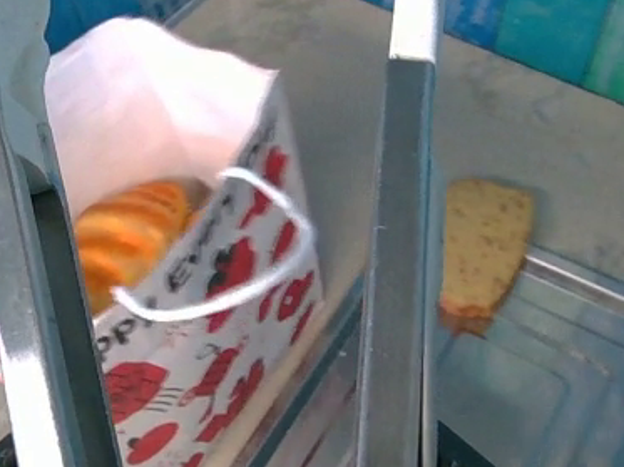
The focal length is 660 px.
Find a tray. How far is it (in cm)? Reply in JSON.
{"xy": [596, 390], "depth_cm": 46.6}
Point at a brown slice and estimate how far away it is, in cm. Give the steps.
Pixel: (489, 215)
Endpoints: (479, 332), (491, 183)
Span in the image = sqrt((491 - 479)^2 + (332 - 183)^2) = 149 px
True span ≈ 12.0 cm
Distance from the camera = focal length * true span / span in the image = 660 * 12.0 / 149 = 53.2 cm
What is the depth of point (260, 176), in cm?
35.1
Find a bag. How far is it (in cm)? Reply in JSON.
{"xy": [146, 106], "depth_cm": 42.9}
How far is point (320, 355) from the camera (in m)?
0.522
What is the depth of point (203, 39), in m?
0.761
